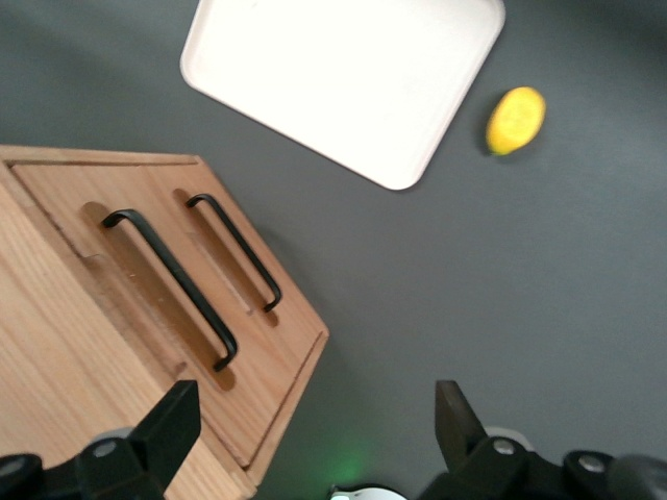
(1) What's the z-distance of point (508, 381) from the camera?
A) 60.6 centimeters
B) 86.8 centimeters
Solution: A)
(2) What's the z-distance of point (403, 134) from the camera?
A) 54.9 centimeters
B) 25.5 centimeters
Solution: A)
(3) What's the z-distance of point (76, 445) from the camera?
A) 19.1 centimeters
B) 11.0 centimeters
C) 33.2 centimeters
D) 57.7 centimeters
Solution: C)
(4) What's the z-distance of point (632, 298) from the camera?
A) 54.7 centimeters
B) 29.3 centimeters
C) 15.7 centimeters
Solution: A)
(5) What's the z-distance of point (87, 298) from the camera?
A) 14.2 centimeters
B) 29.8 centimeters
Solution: B)
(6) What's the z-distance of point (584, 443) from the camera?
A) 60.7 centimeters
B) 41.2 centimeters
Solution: A)
